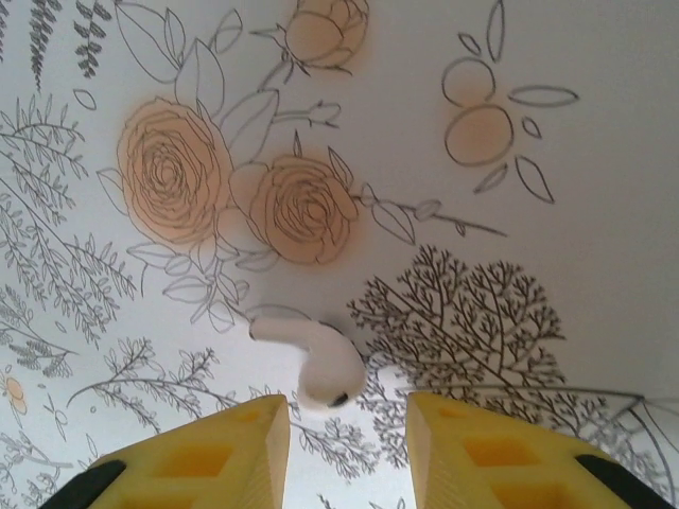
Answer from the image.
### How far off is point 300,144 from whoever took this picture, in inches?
3.7 inches.

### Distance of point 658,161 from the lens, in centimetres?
6.9 centimetres.

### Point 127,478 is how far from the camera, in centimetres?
5.9 centimetres.

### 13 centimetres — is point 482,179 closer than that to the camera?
Yes.

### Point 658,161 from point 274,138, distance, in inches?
3.0 inches.

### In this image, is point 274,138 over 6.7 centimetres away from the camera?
Yes.

